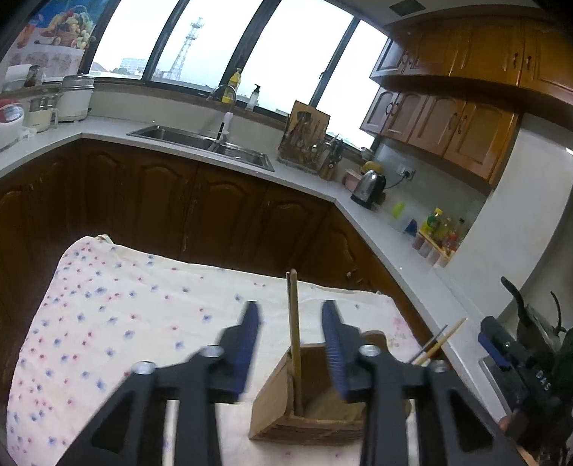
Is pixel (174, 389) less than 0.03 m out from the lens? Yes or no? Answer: No
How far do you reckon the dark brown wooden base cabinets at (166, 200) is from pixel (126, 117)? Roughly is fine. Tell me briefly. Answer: About 0.96 m apart.
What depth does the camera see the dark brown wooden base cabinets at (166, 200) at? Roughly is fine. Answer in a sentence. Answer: It's about 0.98 m away.
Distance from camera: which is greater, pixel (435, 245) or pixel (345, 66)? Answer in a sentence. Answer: Pixel (345, 66) is the more distant one.
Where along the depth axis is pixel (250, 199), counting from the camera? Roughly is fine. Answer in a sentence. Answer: That's 1.06 m.
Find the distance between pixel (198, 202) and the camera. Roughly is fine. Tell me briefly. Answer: 1.02 m.
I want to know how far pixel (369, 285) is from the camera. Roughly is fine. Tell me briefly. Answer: Maybe 0.85 m.
